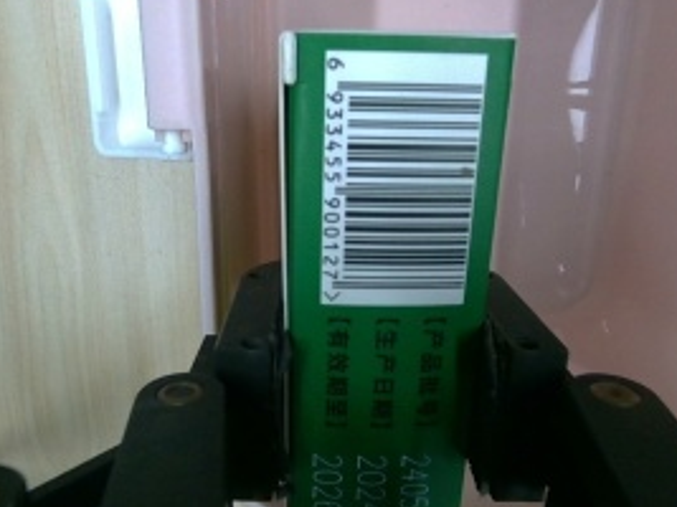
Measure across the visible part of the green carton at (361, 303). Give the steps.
Physical size ≈ 2.8 cm
Endpoints: (284, 301), (484, 308)
Size in pixels = √((484 − 284)² + (308 − 301)²) = 200 px
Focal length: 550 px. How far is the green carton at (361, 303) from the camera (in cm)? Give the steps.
Distance from the camera = focal length × physical size ÷ size in pixels = 550 × 2.8 ÷ 200 = 7.7 cm
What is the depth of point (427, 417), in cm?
8.1
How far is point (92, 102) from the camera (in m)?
0.13
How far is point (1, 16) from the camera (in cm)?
21.7
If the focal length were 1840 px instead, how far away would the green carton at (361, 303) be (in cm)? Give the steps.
Distance from the camera = focal length × physical size ÷ size in pixels = 1840 × 2.8 ÷ 200 = 25.8 cm
